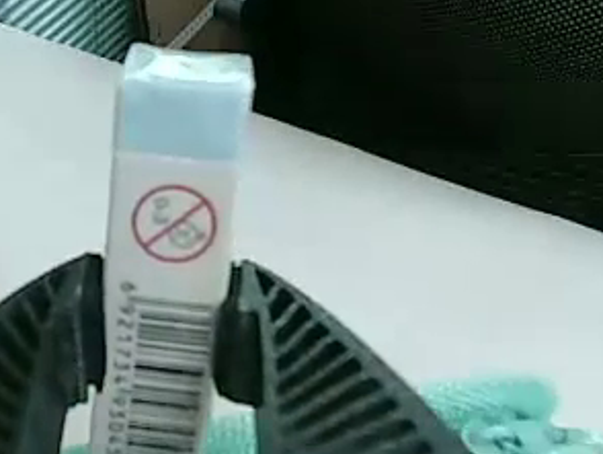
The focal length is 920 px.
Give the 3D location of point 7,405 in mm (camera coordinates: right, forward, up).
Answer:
(-33, 102, -20)

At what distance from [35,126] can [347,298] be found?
0.19 m

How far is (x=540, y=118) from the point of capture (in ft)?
1.80

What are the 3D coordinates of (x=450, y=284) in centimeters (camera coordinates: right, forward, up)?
(6.7, 43.8, -2.6)

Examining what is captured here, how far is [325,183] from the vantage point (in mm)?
471

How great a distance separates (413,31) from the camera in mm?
528

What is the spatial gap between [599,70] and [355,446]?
17.64 inches

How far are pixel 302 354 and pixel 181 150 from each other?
3.2 centimetres

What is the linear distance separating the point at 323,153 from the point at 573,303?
5.47 inches

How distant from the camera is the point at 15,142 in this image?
1.513 feet

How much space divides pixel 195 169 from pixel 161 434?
0.04m

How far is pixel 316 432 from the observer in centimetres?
10.1

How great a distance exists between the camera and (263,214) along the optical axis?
0.45 m

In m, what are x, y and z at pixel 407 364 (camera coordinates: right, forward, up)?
(0.044, 0.406, -0.058)

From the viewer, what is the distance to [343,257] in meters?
0.44

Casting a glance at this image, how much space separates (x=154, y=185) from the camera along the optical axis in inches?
4.99

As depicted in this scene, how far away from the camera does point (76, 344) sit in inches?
4.82

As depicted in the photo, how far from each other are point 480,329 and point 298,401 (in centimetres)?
32.9
